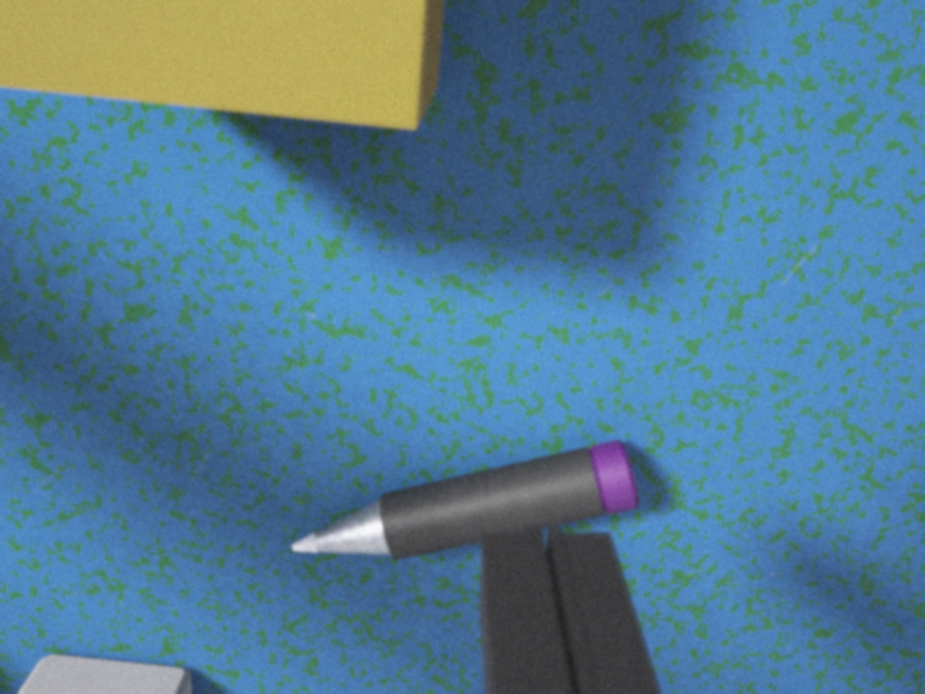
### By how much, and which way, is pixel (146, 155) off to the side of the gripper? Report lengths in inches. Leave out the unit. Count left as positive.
2.9

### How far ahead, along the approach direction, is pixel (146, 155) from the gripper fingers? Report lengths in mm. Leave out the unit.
87

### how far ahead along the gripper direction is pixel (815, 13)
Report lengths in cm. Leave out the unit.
8.1

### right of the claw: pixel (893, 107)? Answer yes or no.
yes

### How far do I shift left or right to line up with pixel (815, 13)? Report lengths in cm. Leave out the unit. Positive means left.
-6.0

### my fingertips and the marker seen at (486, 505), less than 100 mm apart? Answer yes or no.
yes

